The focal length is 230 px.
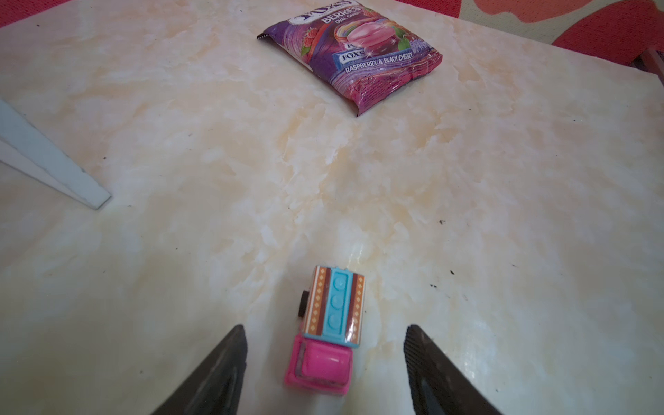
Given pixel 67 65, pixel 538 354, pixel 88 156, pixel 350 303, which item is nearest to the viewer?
pixel 350 303

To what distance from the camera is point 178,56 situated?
24.5cm

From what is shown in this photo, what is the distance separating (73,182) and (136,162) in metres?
0.04

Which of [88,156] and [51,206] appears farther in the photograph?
[88,156]

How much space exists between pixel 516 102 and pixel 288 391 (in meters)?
0.32

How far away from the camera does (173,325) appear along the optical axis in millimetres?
123

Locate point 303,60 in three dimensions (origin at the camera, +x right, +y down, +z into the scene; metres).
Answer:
(-0.025, -0.139, 0.242)

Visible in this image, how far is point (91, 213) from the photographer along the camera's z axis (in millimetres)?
152

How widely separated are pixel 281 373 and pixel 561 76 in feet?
1.36

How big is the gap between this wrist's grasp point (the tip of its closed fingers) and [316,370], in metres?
0.02

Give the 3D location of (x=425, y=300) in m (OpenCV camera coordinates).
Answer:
(0.059, 0.055, 0.139)

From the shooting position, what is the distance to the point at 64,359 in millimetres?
113

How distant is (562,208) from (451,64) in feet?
0.62

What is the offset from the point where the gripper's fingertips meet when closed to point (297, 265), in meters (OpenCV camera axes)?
(-0.018, -0.015, 0.050)

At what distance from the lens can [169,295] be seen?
0.13 meters

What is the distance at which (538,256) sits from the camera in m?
0.16

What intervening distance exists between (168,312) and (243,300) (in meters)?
0.04

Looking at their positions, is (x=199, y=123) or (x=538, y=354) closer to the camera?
(x=538, y=354)

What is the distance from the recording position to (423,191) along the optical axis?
180 mm

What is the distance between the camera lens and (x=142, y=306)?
12.7 cm

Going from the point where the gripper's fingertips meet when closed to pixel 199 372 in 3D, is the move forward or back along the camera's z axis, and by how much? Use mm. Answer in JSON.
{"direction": "back", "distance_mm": 26}

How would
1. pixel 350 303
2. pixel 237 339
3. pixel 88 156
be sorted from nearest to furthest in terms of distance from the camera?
pixel 237 339
pixel 350 303
pixel 88 156

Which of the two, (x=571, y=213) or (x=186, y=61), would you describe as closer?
(x=571, y=213)

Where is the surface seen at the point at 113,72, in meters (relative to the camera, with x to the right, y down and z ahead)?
(-0.207, -0.118, 0.225)

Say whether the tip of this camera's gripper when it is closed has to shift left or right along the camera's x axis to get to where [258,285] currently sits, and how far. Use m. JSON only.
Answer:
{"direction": "left", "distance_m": 0.040}

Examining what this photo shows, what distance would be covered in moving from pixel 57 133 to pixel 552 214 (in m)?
0.39

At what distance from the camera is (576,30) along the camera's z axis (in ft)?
1.16
